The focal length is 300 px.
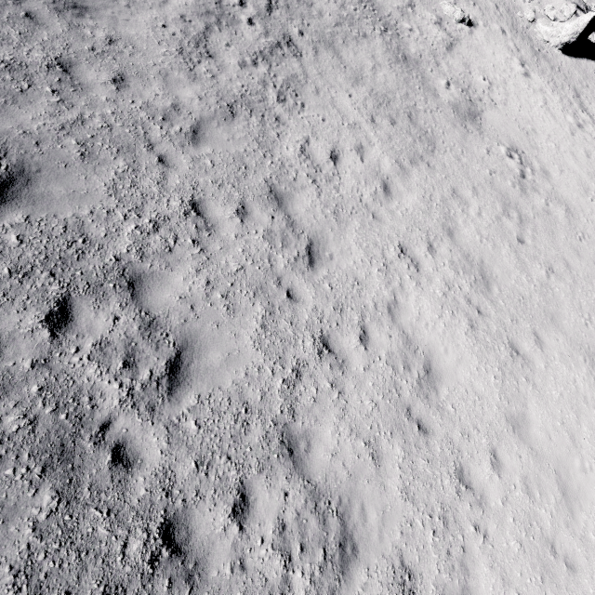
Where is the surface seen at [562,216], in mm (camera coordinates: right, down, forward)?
(10971, -3362, 12297)

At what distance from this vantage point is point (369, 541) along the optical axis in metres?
5.27

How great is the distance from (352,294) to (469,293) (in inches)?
160

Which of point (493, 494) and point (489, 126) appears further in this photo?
point (489, 126)

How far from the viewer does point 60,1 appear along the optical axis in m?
6.99

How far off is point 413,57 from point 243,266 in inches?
604

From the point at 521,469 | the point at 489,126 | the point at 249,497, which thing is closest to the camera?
the point at 249,497

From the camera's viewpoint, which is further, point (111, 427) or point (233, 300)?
point (233, 300)

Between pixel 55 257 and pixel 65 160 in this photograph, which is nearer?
pixel 55 257

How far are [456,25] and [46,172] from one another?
24.1m

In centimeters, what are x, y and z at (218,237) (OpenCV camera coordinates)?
(-171, -130, 646)

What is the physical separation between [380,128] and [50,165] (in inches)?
403

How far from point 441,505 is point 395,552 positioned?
1.40 m

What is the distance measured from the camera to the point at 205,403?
507 centimetres

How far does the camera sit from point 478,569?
581 centimetres

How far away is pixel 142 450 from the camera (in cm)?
445

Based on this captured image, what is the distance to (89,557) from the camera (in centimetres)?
373

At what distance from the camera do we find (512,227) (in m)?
11.0

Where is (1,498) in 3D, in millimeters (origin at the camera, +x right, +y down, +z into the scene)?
(-3567, 2425, 3584)

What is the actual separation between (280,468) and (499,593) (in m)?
5.05

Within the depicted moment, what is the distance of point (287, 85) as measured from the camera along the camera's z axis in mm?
9922

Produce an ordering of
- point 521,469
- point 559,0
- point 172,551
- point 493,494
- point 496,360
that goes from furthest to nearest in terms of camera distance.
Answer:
point 559,0 → point 496,360 → point 521,469 → point 493,494 → point 172,551

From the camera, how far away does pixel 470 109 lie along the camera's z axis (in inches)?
558
